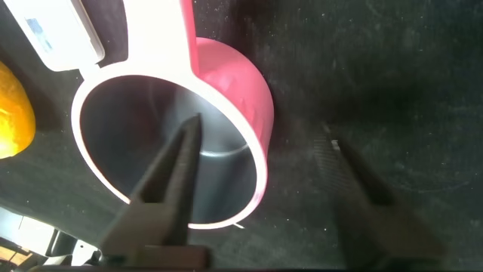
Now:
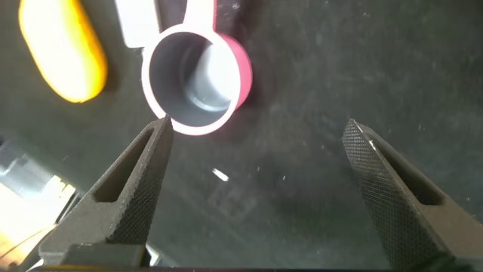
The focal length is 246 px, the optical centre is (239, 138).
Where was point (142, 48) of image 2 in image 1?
[77, 70]
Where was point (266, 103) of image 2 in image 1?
[298, 145]
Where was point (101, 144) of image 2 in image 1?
[66, 191]
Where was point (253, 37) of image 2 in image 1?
[270, 43]
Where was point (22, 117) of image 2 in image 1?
out of view
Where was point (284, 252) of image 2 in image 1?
out of view
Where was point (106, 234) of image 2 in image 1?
on the gripper
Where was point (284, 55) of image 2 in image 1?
[333, 72]
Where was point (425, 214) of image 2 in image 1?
on the gripper
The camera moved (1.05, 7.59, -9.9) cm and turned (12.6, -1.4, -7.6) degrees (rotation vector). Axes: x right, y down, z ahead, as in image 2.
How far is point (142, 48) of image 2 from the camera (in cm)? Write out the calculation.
Same point in image 1: (77, 70)
Lens distortion: small
Without the rotation = (77, 70) rotated by (-12.6, 1.4, 7.6) degrees = (98, 107)
Shift in y = 107 - 48 = 59 px
Pixels from centre = 107 - 138 = -31 px
Depth = (focal length * move down - pixels from centre * move ahead) / shift = (246 * 7.59 - (-31) * (-9.9)) / 59 = (1867.14 - 306.9) / 59 = 1560.24 / 59 = 26.4 cm
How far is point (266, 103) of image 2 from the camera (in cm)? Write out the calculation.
Same point in image 1: (298, 145)
Lens distortion: small
Without the rotation = (298, 145) rotated by (-12.6, 1.4, 7.6) degrees = (301, 209)
Shift in y = 209 - 103 = 106 px
Pixels from centre = 209 - 138 = 71 px
Depth = (focal length * move down - pixels from centre * move ahead) / shift = (246 * 7.59 - 71 * (-9.9)) / 106 = (1867.14 - (-702.9)) / 106 = 2570.04 / 106 = 24.2 cm
